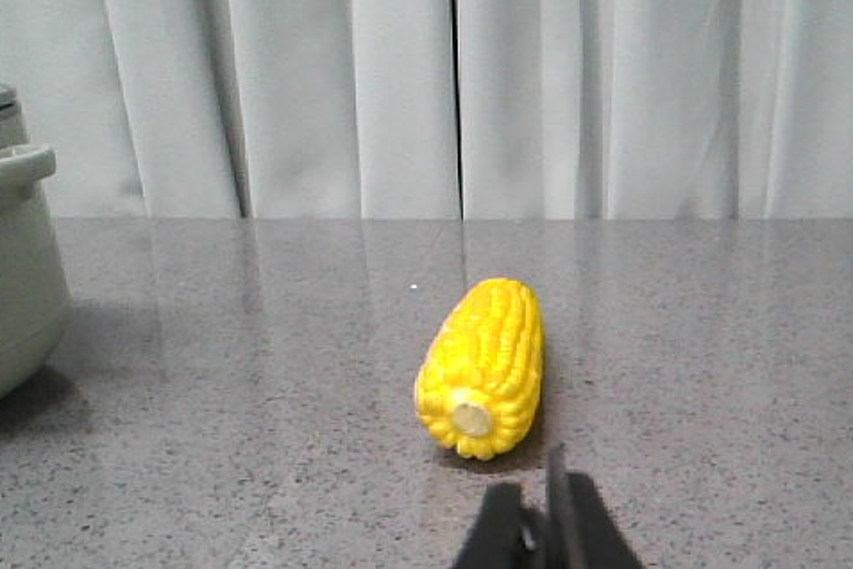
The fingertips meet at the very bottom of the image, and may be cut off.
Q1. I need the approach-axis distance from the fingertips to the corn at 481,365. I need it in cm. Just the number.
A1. 22.1

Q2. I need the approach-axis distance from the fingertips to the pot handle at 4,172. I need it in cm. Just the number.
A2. 24.2

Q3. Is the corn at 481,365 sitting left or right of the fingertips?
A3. left

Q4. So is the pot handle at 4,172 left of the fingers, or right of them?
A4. left

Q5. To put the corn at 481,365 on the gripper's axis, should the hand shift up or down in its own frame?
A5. down

